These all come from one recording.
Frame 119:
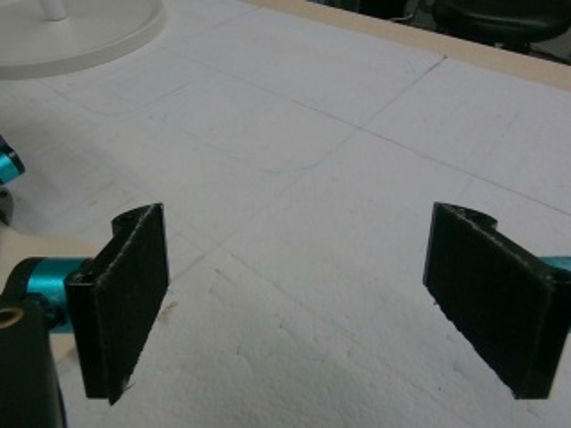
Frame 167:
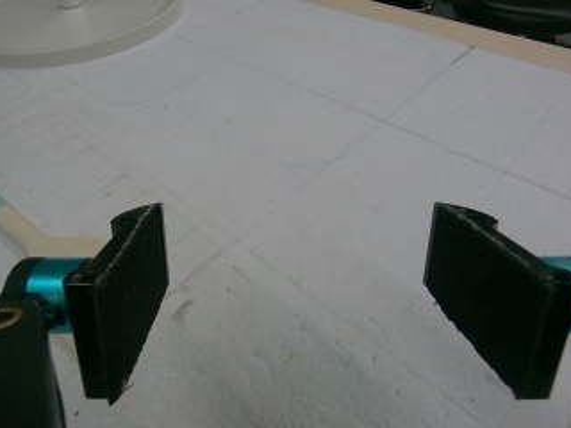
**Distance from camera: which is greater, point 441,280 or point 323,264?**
Point 323,264.

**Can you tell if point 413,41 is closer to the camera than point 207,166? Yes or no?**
No.

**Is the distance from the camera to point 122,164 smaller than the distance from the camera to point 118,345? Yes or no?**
No.

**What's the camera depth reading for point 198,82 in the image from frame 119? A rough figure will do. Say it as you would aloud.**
Twenty-nine centimetres.

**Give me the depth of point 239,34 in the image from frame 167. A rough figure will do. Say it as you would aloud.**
Thirty-three centimetres.

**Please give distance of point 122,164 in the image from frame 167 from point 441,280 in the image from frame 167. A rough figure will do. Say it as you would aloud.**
Eighteen centimetres.

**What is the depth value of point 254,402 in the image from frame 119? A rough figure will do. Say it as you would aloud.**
Thirteen centimetres.

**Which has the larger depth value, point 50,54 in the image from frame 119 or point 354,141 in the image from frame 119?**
Point 50,54 in the image from frame 119.

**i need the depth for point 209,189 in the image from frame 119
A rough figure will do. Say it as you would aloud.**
Twenty-one centimetres.

